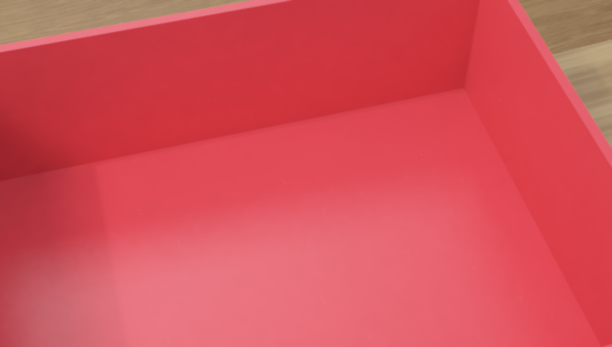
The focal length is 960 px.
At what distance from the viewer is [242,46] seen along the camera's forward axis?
1.413 feet

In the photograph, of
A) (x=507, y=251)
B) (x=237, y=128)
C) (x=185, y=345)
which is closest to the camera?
(x=185, y=345)

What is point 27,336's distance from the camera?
0.400 meters

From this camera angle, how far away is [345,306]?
16.14 inches

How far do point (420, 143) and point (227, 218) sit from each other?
0.102 metres

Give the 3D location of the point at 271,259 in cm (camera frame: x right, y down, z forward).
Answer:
(-1.5, 3.8, 42.6)

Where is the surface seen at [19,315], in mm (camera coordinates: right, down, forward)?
(-121, 60, 407)

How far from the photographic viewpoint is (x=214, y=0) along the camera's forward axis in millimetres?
1793

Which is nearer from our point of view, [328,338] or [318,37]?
[328,338]

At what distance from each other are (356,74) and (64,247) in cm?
15.8

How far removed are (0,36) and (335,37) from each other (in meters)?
1.416

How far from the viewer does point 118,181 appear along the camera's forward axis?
0.454 m

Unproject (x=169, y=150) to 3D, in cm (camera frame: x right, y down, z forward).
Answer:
(-6.6, -1.1, 46.6)

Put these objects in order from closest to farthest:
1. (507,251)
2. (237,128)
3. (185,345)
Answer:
(185,345) < (507,251) < (237,128)

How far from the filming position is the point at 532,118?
0.419 meters

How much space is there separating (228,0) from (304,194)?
1392 mm

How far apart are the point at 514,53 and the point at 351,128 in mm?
93

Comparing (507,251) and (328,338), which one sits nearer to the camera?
(328,338)

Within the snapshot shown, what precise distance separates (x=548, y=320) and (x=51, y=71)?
236mm

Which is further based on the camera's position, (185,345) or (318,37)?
(318,37)

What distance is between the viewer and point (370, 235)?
0.434 metres

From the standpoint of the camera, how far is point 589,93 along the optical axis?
1.631 feet

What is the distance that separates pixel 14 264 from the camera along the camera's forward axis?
424 mm
